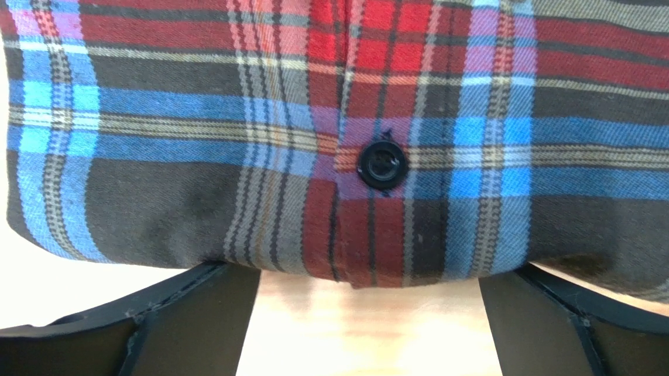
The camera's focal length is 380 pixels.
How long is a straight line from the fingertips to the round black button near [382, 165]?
5.5 cm.

